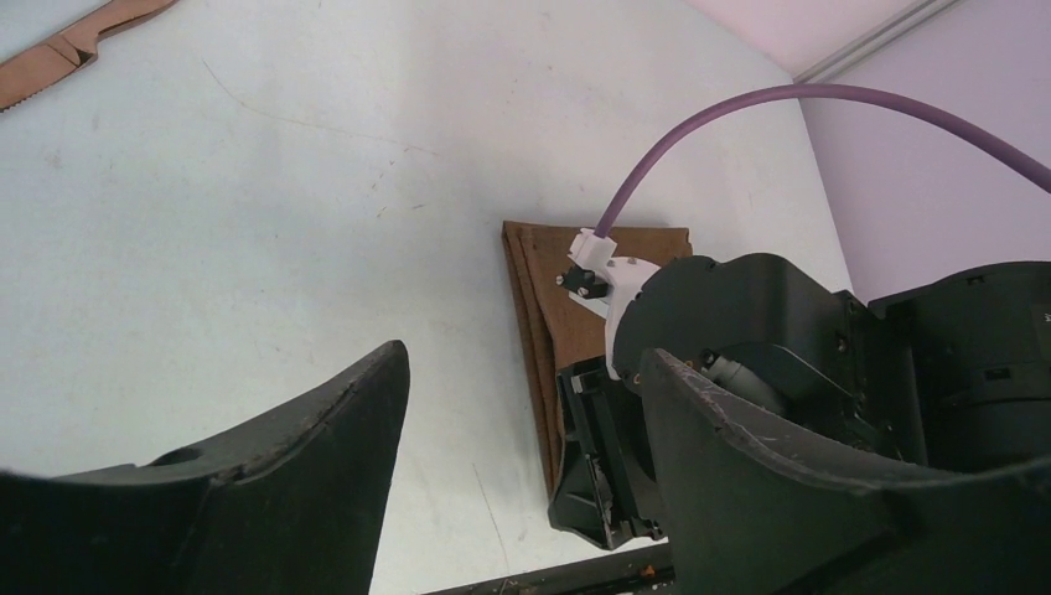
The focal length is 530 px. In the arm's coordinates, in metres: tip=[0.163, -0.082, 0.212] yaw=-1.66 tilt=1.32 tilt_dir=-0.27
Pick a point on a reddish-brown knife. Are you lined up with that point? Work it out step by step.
Reddish-brown knife: pixel (67, 50)
Spot straight below the gripper: (318, 442)
Gap right in the image ≈ -0.164 m
Gap up in the image ≈ 0.197 m
Image right, in the arm's axes = (cos(yaw), sin(yaw)) = (cos(-1.66), sin(-1.66)) = (-0.089, -0.996)
Image up, in the arm's axes = (-sin(yaw), cos(yaw)) = (0.996, -0.089)
Move = gap right × image right + gap up × image up = -0.164 × (-0.089, -0.996) + 0.197 × (0.996, -0.089) = (0.211, 0.146) m
New position = tip + move = (0.163, -0.082) + (0.211, 0.146) = (0.374, 0.064) m
Length of the move = √(0.211² + 0.146²) = 0.257 m
Lined up (within 0.02 m)? 0.257 ≥ 0.02, so no
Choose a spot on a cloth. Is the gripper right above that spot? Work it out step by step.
Cloth: pixel (559, 327)
Spot straight below the gripper: (318, 442)
Gap right in the image ≈ 0.171 m
Gap up in the image ≈ 0.101 m
Image right, in the arm's axes = (cos(yaw), sin(yaw)) = (cos(-1.66), sin(-1.66)) = (-0.089, -0.996)
Image up, in the arm's axes = (-sin(yaw), cos(yaw)) = (0.996, -0.089)
Move = gap right × image right + gap up × image up = 0.171 × (-0.089, -0.996) + 0.101 × (0.996, -0.089) = (0.085, -0.179) m
New position = tip + move = (0.163, -0.082) + (0.085, -0.179) = (0.248, -0.261) m
Length of the move = √(0.085² + (-0.179)²) = 0.198 m
Lined up (within 0.02 m)? 0.198 ≥ 0.02, so no
